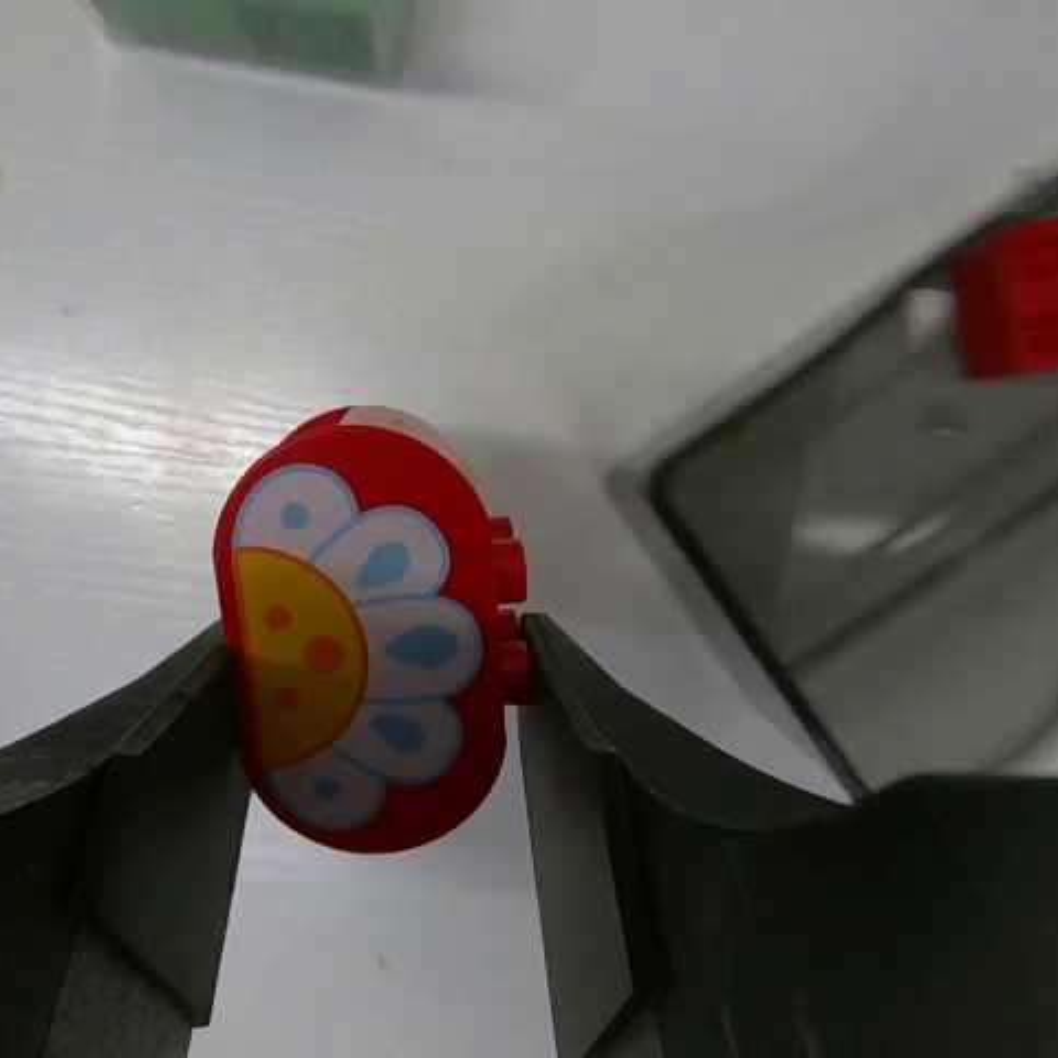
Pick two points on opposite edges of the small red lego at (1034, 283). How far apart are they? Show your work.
Actual size ≈ 3.1 cm
Opposite edges: (1027, 223), (1046, 368)
Size in pixels = √((1046 - 1027)² + (368 - 223)²) = 146 px
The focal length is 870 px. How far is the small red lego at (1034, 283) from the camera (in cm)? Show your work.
Distance from the camera = focal length × actual size / size in pixels = 870 × 3.1 / 146 = 18.5 cm
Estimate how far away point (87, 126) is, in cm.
20.5
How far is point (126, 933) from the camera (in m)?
0.08
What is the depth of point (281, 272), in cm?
20.7
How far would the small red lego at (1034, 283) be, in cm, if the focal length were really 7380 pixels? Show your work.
Distance from the camera = focal length × actual size / size in pixels = 7380 × 3.1 / 146 = 156.7 cm
